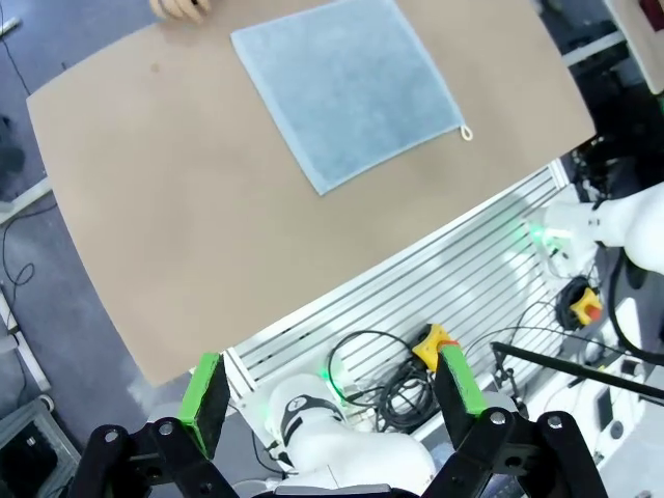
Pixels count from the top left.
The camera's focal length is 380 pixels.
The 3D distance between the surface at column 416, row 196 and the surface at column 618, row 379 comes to five hundred two millimetres.
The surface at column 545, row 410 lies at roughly eight hundred eighty-two millimetres from the camera.
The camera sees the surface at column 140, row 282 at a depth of five hundred sixty-five millimetres.
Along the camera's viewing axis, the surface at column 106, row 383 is one thousand three hundred thirty-eight millimetres out.
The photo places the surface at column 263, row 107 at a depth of six hundred seven millimetres.
